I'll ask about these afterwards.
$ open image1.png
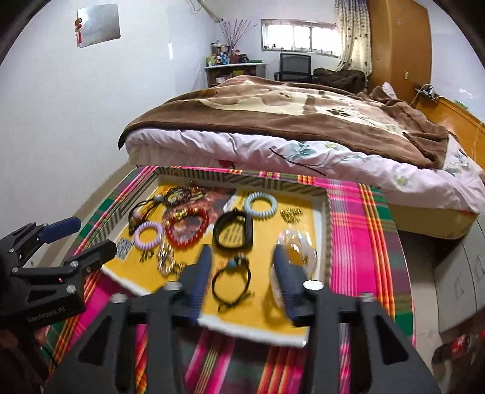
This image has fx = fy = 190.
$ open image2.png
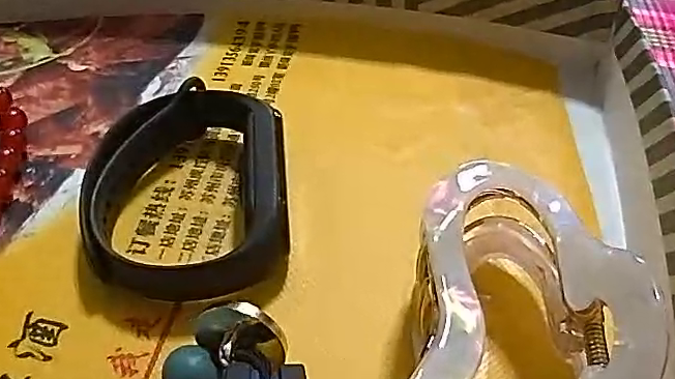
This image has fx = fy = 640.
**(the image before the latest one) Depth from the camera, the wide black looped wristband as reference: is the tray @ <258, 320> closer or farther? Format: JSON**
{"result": "closer"}

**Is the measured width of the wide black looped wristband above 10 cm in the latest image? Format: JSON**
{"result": false}

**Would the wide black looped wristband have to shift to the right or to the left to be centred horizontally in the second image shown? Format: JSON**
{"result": "right"}

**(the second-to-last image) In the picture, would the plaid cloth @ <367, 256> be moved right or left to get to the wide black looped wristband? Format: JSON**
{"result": "left"}

